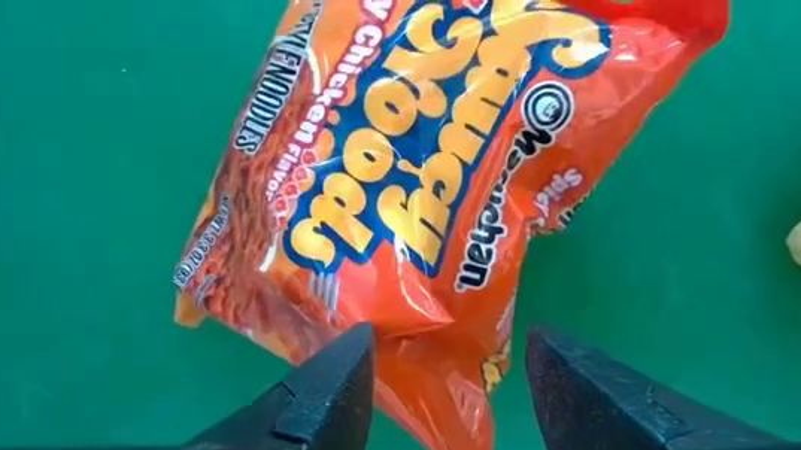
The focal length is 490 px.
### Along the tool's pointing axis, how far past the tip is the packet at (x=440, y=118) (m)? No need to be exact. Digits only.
0.03

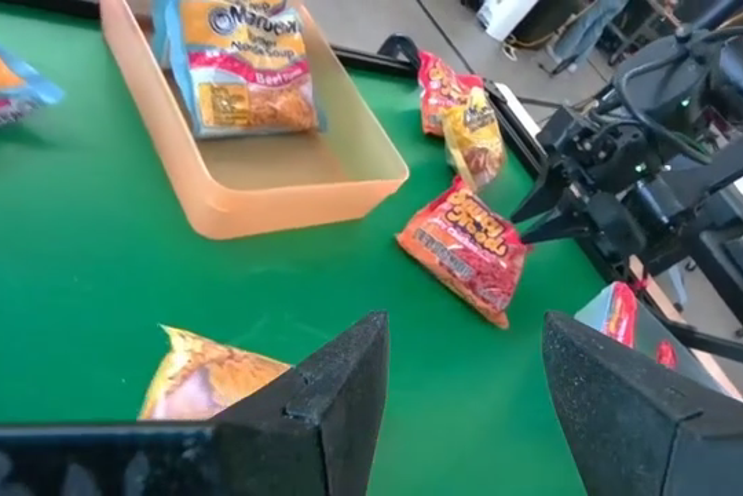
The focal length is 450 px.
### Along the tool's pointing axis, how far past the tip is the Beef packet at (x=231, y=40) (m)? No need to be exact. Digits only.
0.31

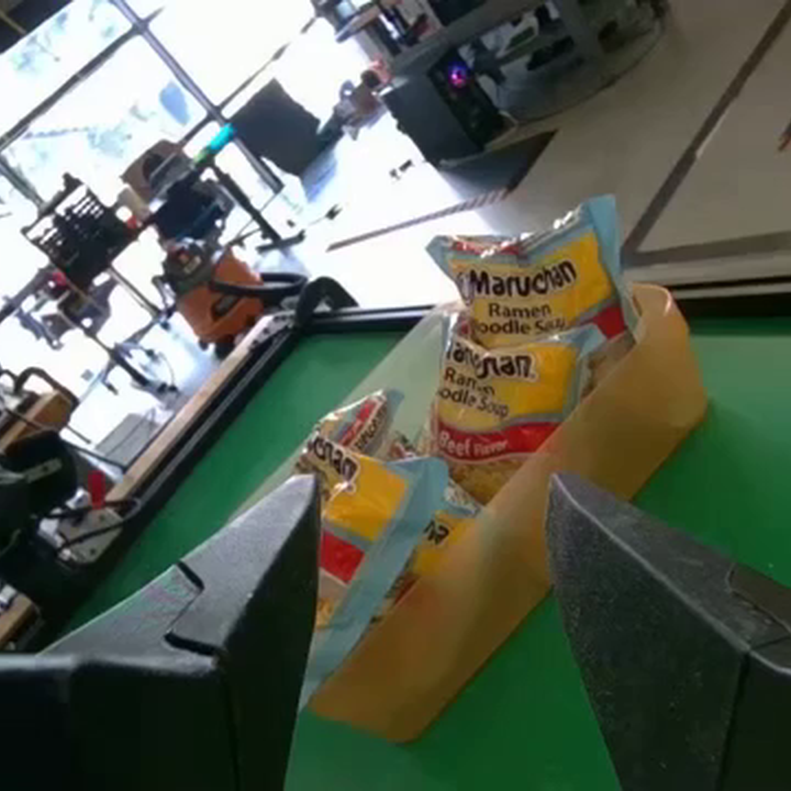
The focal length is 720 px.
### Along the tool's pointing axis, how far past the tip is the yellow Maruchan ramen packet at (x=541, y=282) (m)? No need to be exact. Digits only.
0.30

